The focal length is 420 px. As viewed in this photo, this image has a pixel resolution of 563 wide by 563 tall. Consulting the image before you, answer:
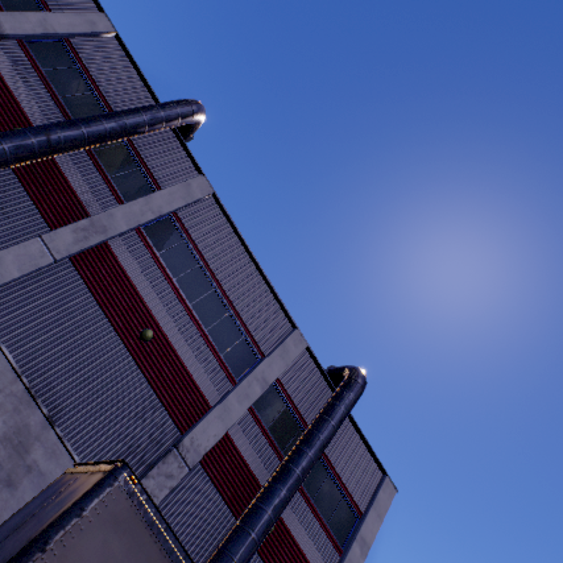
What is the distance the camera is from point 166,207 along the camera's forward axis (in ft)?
53.7

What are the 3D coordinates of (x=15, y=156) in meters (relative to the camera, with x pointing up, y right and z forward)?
(3.61, -7.68, 11.61)

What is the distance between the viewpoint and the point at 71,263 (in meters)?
13.5

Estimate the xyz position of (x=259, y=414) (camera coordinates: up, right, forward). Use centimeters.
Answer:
(-513, -94, 1665)

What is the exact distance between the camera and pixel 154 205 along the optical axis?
632 inches

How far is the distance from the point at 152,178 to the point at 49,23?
22.8ft

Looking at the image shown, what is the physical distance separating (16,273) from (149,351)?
4797mm

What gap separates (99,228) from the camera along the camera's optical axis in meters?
14.3

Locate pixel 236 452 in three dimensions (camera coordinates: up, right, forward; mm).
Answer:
(-6156, -1686, 15529)

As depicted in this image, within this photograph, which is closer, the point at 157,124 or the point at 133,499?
the point at 133,499

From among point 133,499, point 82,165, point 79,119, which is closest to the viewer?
point 133,499

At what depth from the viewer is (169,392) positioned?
14.5 m

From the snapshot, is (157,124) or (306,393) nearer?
(157,124)

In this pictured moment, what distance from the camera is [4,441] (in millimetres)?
11049

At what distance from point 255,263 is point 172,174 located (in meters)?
5.20

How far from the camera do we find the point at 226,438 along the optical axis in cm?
1541

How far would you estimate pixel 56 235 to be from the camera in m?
13.2

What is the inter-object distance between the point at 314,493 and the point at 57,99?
1812cm

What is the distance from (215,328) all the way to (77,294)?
211 inches

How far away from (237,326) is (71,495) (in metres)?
11.5

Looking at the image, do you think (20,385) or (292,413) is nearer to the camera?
(20,385)

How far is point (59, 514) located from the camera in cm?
538

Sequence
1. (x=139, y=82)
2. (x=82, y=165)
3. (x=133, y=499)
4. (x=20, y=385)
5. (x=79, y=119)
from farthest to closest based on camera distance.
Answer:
1. (x=139, y=82)
2. (x=82, y=165)
3. (x=79, y=119)
4. (x=20, y=385)
5. (x=133, y=499)
